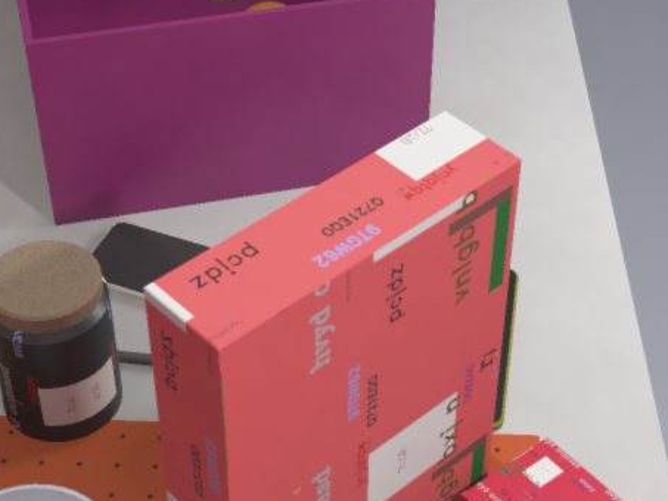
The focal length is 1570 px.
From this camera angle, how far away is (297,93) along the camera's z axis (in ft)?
3.914

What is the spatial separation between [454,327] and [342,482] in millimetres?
104

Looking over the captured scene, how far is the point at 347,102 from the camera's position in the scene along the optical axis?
121.0 centimetres

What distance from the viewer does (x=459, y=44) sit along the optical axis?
1.402 meters

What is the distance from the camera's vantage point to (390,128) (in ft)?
4.061

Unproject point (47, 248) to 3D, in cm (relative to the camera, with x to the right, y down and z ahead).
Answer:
(-18.6, -0.1, 102.3)

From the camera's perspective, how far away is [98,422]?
1.053 meters

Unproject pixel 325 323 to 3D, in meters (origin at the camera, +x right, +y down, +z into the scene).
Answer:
(-0.004, 0.035, 0.759)

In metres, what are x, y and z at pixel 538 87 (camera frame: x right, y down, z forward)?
(0.177, -0.140, 1.356)

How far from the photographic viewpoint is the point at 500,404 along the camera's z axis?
1.076 metres

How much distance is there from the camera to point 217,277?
74.2 centimetres

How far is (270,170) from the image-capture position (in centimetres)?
123.7

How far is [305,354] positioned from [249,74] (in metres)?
0.450

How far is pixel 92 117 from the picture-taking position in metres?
1.163
